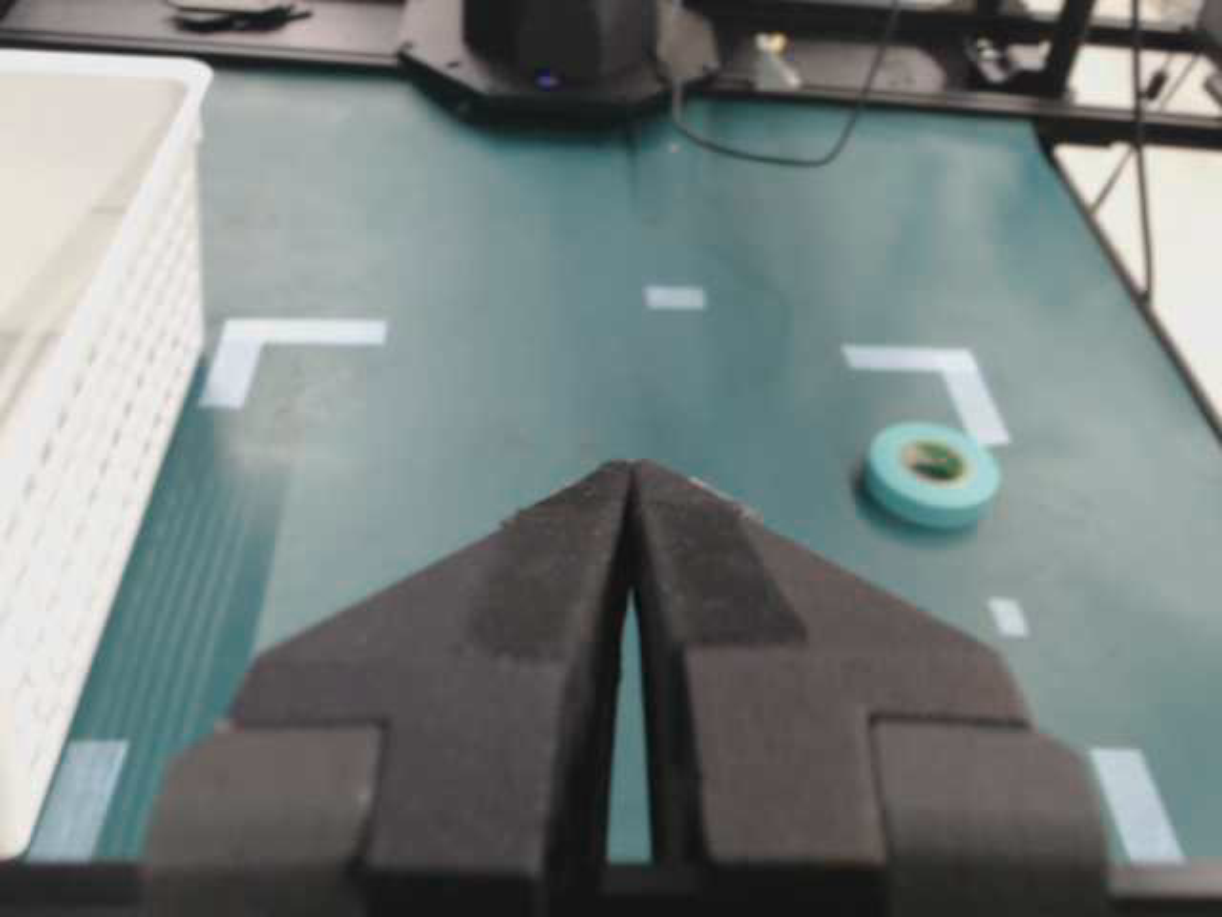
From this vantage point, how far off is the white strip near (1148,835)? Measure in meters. Roughly 0.380 m from the viewpoint.
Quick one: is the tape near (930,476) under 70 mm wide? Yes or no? yes
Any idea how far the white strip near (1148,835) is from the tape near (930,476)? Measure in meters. About 0.163 m apart.
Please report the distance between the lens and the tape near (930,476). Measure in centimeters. Looks like 49.4 cm.
